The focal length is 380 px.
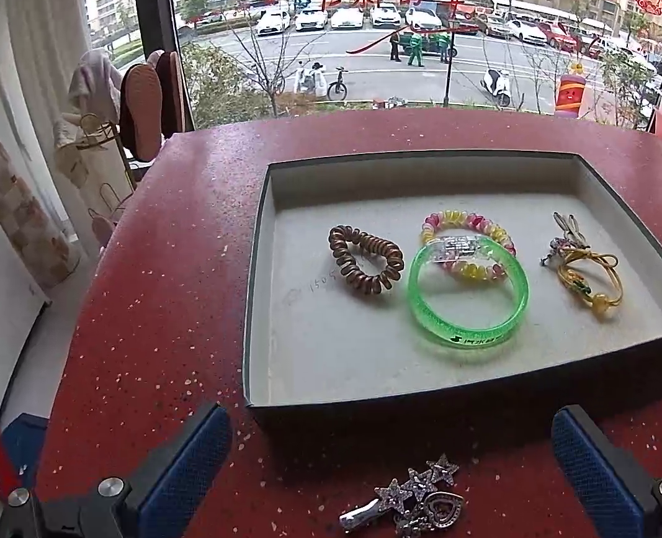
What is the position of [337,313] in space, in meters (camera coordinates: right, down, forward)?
(0.004, 0.027, 0.232)

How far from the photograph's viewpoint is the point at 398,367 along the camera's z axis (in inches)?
7.98

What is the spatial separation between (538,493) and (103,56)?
3.605 feet

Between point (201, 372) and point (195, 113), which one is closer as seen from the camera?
point (201, 372)

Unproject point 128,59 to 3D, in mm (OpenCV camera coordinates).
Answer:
(-670, -665, 966)

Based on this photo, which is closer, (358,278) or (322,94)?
(358,278)

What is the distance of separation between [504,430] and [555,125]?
17.22 inches

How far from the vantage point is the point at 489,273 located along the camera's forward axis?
234 mm

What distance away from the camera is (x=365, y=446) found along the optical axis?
175 mm

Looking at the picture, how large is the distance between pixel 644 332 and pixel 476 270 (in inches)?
5.21

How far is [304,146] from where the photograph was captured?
393mm

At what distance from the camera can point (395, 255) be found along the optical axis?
0.785ft

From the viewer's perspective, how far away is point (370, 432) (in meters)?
0.180

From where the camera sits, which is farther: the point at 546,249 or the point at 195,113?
the point at 195,113

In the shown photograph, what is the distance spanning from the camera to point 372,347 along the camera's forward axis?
213mm

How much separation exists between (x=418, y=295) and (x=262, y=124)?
333mm

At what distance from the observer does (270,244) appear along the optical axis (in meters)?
0.278
